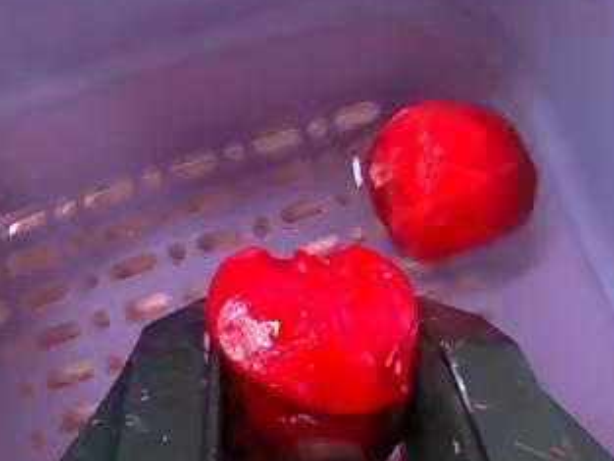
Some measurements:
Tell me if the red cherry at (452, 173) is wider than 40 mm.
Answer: No
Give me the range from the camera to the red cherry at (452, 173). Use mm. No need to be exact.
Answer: 132 mm
